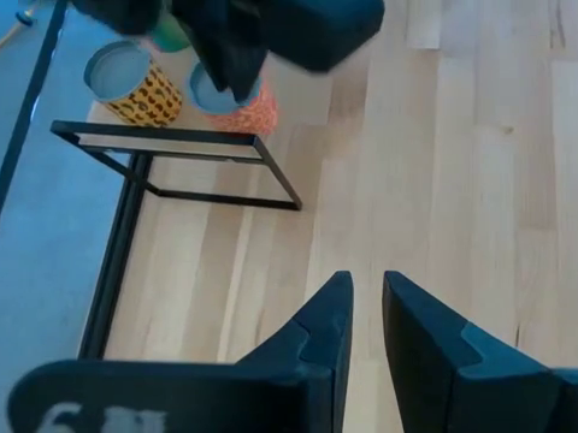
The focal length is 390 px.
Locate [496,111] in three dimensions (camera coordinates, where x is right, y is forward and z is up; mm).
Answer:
(262, 466, 133)

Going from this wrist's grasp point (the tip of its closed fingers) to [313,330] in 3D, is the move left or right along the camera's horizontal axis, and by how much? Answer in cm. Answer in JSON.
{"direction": "left", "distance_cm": 1.7}

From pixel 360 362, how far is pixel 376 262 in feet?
0.374

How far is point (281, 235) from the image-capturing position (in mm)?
491

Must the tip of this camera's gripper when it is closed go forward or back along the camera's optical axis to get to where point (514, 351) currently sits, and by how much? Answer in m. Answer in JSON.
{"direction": "back", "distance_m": 0.049}

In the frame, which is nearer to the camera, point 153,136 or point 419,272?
point 153,136

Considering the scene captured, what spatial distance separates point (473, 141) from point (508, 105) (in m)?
0.067

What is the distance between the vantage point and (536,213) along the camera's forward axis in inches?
16.60

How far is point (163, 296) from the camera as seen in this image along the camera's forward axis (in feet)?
1.660

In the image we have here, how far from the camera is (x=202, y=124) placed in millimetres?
384

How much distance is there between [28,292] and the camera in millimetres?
1580

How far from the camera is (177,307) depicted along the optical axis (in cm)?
49.8

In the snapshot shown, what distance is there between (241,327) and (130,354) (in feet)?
0.470

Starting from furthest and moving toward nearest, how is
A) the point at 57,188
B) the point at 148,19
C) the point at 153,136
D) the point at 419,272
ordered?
the point at 57,188 → the point at 419,272 → the point at 153,136 → the point at 148,19

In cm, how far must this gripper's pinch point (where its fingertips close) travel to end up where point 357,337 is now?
35.2

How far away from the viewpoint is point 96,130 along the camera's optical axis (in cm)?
37.0

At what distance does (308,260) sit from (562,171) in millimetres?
320

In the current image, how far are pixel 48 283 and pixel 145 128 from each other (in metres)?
1.479

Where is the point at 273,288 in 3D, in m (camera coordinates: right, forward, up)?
(-0.017, 0.475, -0.087)

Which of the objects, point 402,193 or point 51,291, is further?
point 51,291

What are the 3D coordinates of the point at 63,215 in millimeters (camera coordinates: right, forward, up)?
(-890, 1642, 2)

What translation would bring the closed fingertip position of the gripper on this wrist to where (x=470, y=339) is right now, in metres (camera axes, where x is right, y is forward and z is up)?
(0.009, -0.044, -0.001)

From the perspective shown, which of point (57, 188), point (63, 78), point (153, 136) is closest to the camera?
point (153, 136)

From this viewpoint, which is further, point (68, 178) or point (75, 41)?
point (75, 41)

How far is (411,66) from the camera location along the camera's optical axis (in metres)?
0.513

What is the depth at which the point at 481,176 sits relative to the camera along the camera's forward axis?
0.449 meters

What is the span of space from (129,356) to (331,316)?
49.0 cm
